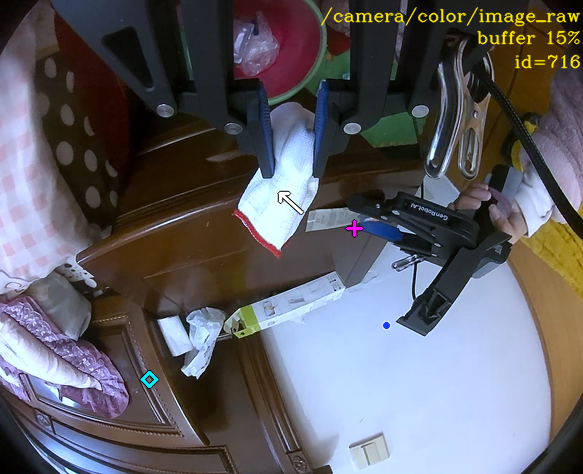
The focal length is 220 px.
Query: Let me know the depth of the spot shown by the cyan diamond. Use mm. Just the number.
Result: 281
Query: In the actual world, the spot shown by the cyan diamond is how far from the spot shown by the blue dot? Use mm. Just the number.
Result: 552
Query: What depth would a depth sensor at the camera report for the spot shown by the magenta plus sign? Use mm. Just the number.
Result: 306
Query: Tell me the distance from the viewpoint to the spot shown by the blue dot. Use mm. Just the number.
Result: 506
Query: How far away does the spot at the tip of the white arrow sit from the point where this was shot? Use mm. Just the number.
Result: 122
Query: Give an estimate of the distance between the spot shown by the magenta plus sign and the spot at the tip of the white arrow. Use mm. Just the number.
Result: 208
